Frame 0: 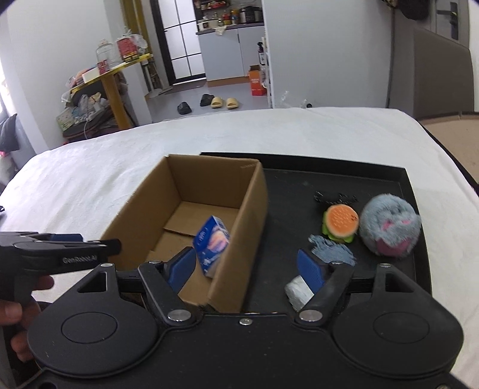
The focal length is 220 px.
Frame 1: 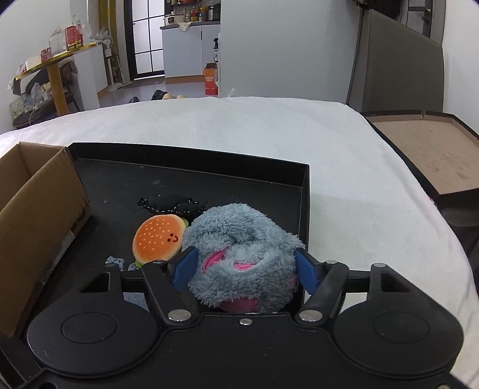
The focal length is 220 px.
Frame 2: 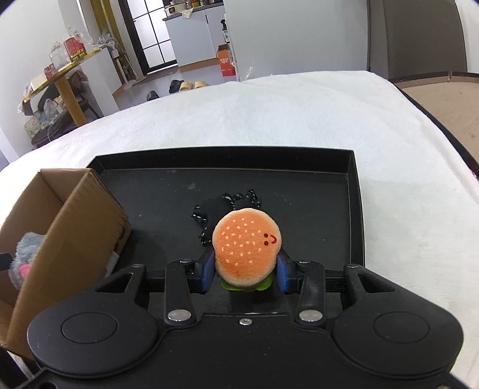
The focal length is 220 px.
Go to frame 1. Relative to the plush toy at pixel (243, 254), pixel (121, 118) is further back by thirty-three centimetres.
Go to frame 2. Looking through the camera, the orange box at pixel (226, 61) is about one hundred sixty-five centimetres away.
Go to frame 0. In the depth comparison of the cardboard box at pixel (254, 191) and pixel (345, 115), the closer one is the cardboard box at pixel (254, 191).
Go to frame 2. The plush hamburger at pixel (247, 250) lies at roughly eleven centimetres from the camera.
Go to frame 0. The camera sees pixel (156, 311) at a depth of six centimetres.
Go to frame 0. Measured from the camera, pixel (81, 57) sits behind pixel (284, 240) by seventy-three centimetres.
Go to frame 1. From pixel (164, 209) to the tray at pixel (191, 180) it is seven centimetres.
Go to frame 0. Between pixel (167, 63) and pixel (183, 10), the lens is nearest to pixel (183, 10).
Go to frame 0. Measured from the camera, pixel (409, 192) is twenty-eight centimetres away.
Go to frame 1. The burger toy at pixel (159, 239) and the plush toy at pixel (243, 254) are eight centimetres apart.
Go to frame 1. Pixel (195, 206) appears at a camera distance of twenty-one centimetres.
